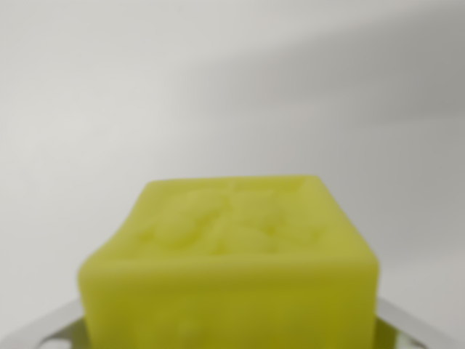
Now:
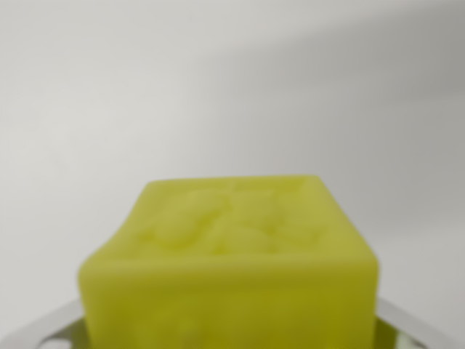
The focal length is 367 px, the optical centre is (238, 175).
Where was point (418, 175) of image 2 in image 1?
[448, 193]
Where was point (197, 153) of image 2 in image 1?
[189, 168]
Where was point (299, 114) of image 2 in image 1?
[309, 122]
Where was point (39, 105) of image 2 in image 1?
[3, 113]
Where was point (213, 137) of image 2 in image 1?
[207, 149]
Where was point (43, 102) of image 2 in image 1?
[7, 108]
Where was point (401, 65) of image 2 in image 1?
[431, 64]
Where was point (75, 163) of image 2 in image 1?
[47, 179]
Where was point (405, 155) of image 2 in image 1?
[434, 169]
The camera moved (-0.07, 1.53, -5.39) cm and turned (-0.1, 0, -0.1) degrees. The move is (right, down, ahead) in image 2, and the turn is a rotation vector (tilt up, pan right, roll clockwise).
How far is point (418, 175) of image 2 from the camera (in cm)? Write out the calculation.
In image 1: (448, 193)
Lens distortion: small
Corrected for the turn = (448, 193) rotated by (0.1, 0, 0.1) degrees = (448, 193)
Disparity in x = 448 - 418 = 30 px
Pixels from centre = 448 - 238 = 210 px
Depth = (focal length * move right - pixels from centre * move ahead) / disparity = (367 * (-0.07) - 210 * (-5.39)) / 30 = (-25.69 - (-1131.9)) / 30 = 1106.21 / 30 = 36.9 cm
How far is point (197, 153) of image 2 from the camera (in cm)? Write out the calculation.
In image 1: (189, 168)
Lens distortion: small
Corrected for the turn = (189, 168) rotated by (0.1, 0, 0.1) degrees = (189, 167)
Disparity in y = 167 - 153 = 14 px
Pixels from centre = 167 - 175 = -8 px
Depth = (focal length * move down - pixels from centre * move ahead) / disparity = (367 * 1.53 - (-8) * (-5.39)) / 14 = (561.51 - 43.12) / 14 = 518.39 / 14 = 37.0 cm
